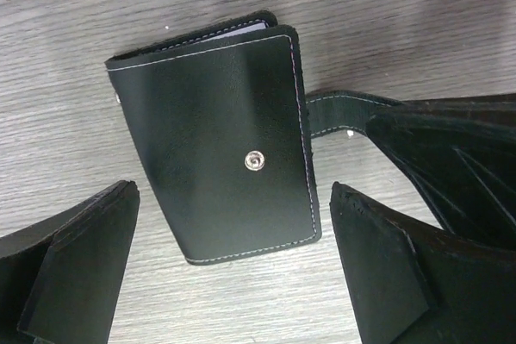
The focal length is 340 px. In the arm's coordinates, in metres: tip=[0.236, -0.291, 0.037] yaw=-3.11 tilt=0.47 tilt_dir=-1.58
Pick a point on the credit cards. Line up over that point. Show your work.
Credit cards: at (256, 28)
Going straight down, the gripper lands at: (233, 189)
Offset right in the picture ≈ 0.010 m
Offset up in the picture ≈ 0.068 m
Picture right, in the arm's axes = (cos(yaw), sin(yaw)) = (cos(-3.11), sin(-3.11)) = (-1.000, -0.032)
Picture up, in the arm's axes = (-sin(yaw), cos(yaw)) = (0.032, -1.000)
Move = offset right · picture right + offset up · picture up = 0.010 · (-1.000, -0.032) + 0.068 · (0.032, -1.000) = (-0.008, -0.068) m
Goal = tip + move = (0.236, -0.291) + (-0.008, -0.068) = (0.228, -0.359) m
Distance to move = √((-0.008)² + (-0.068)²) = 0.068 m
Lined up already (within 0.02 m)? 0.068 ≥ 0.02, so no
